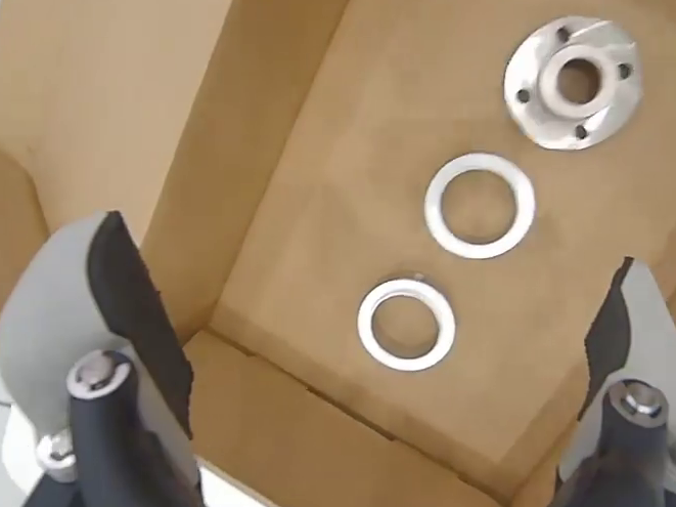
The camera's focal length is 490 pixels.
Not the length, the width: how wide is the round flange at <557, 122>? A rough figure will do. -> Looks like 0.06 meters.
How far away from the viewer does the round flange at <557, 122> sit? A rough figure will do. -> Estimated at 0.21 meters.
